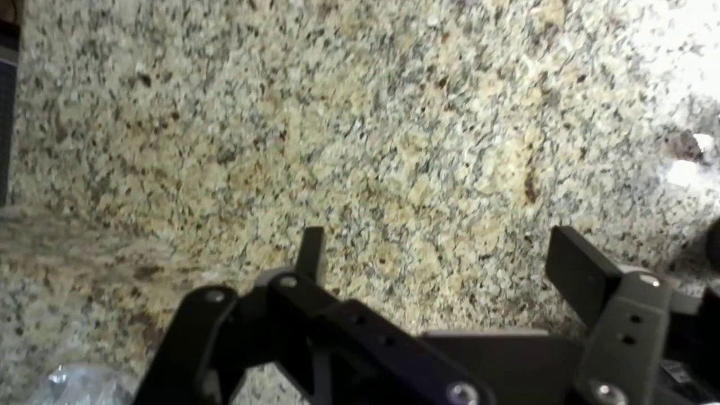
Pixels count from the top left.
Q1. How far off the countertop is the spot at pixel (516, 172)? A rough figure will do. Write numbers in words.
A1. Zero centimetres.

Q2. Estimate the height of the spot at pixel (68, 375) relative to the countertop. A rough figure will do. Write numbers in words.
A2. Eleven centimetres.

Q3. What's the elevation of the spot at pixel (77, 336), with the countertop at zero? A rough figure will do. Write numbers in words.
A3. Eleven centimetres.

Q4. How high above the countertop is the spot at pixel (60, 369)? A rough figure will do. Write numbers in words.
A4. Eleven centimetres.

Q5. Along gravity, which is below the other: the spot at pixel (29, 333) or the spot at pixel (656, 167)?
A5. The spot at pixel (656, 167).

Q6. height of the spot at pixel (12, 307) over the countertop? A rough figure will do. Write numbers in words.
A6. Eleven centimetres.

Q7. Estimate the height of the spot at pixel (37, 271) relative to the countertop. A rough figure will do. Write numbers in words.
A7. Eleven centimetres.

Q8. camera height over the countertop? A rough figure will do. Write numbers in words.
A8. Thirty-nine centimetres.

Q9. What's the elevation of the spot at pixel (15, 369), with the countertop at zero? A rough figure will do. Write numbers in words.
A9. Eleven centimetres.

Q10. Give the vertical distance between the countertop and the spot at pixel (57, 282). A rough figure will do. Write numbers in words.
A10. Eleven centimetres.

